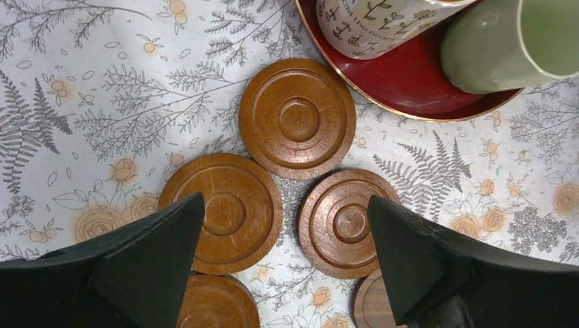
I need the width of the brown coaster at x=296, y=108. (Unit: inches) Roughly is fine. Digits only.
4
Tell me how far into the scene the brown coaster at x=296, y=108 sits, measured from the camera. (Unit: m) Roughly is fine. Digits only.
0.27
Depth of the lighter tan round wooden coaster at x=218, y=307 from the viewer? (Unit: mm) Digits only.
268
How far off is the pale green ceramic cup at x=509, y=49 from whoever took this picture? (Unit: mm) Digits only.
224
